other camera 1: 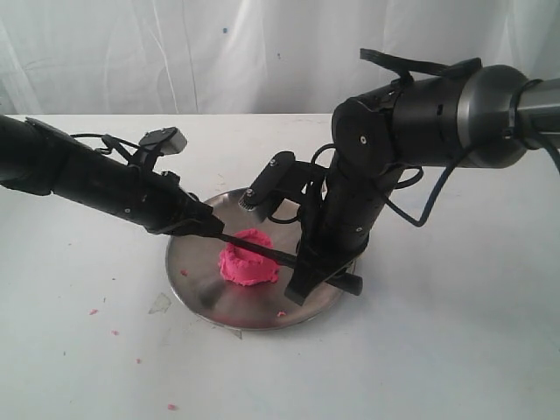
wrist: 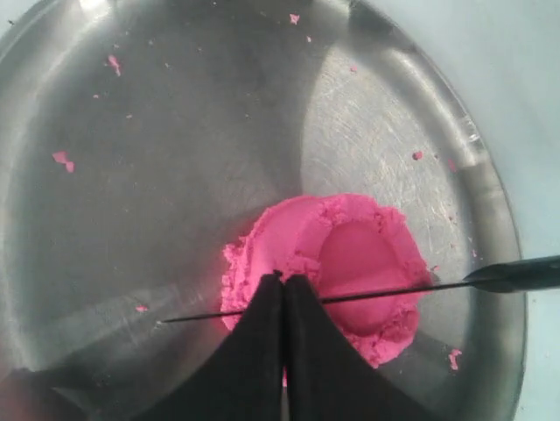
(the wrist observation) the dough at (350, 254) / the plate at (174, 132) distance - 86 mm.
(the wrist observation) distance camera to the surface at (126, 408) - 141 mm.
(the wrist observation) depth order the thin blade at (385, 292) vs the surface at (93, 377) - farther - The thin blade at (385, 292).
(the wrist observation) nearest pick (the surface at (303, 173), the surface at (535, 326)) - The surface at (303, 173).
